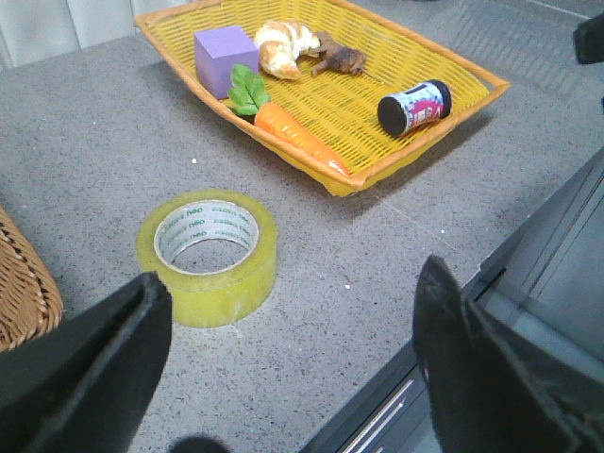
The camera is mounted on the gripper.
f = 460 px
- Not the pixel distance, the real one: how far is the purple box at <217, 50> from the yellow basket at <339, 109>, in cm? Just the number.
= 16.4
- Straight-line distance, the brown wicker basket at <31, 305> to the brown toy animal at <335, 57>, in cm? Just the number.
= 47.8
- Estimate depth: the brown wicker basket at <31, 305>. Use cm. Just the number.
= 31.1
